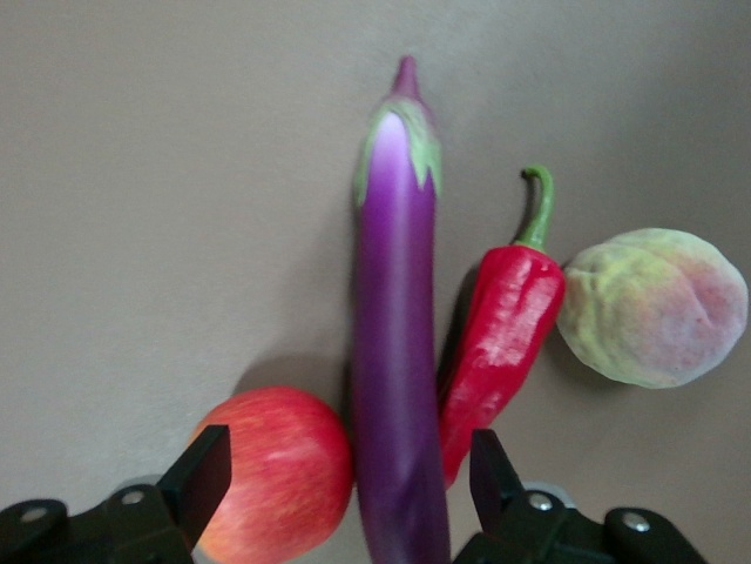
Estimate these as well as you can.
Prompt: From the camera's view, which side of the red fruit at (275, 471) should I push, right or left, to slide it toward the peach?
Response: left

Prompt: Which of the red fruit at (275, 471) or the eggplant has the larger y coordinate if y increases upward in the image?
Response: the eggplant

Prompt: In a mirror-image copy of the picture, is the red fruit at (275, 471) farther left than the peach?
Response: no

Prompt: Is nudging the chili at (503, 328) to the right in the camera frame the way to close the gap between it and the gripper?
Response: no

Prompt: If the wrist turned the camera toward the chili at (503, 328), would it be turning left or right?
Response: right

